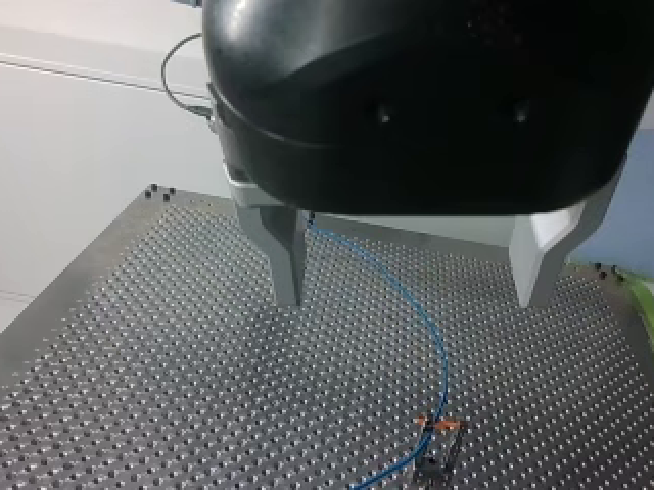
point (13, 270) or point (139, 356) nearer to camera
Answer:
That would be point (139, 356).
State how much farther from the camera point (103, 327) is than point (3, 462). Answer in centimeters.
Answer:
18.0 cm more distance.
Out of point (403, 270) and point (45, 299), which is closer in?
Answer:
Point (45, 299), I think.
